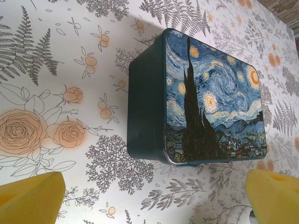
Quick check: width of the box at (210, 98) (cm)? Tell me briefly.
Somewhere near 12.9 centimetres.

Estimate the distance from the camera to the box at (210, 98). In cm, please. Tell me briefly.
Close to 19.1 centimetres.

